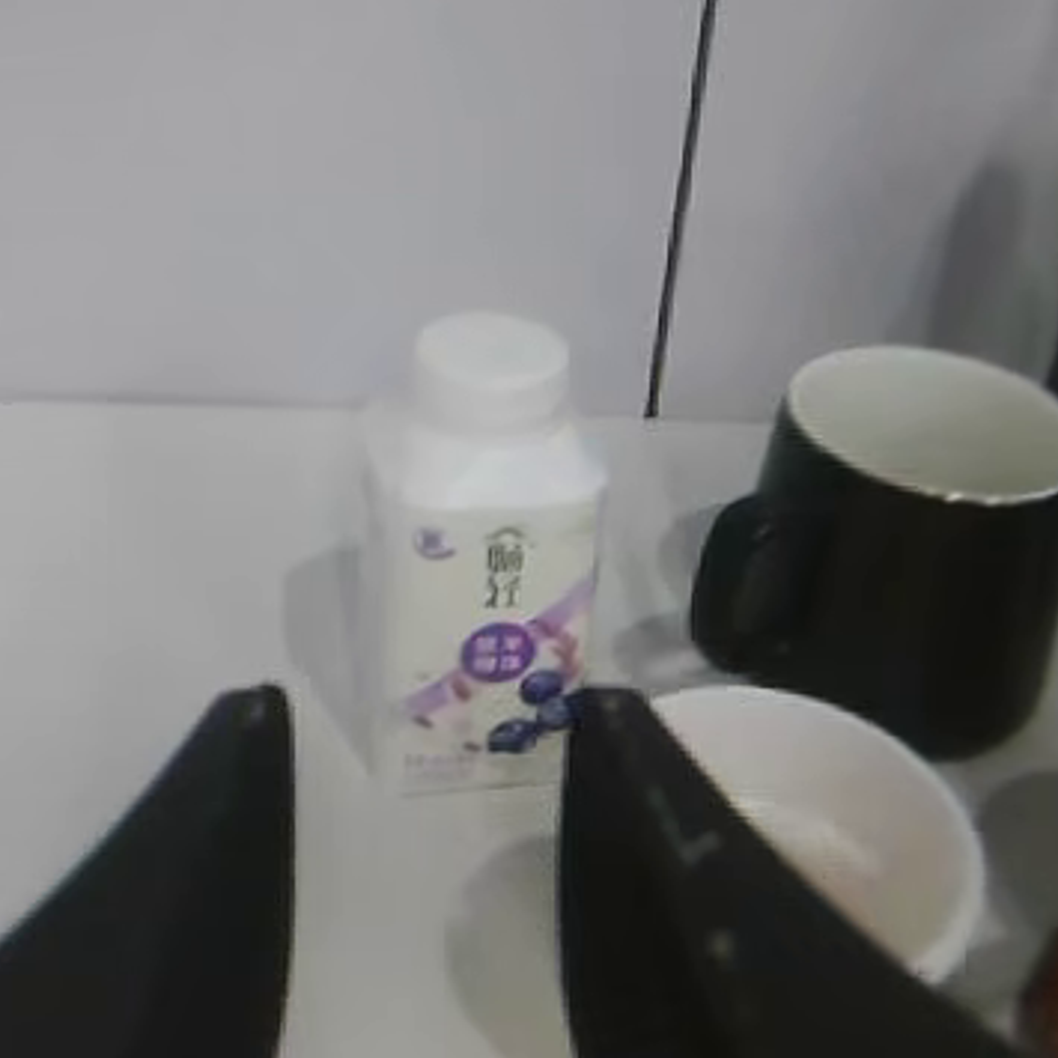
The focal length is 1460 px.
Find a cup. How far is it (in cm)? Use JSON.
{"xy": [886, 582], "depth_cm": 38.3}
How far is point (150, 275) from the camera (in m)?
0.532
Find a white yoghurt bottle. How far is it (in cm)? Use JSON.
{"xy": [484, 472], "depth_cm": 34.9}
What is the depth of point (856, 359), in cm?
43.3
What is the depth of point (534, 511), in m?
0.350
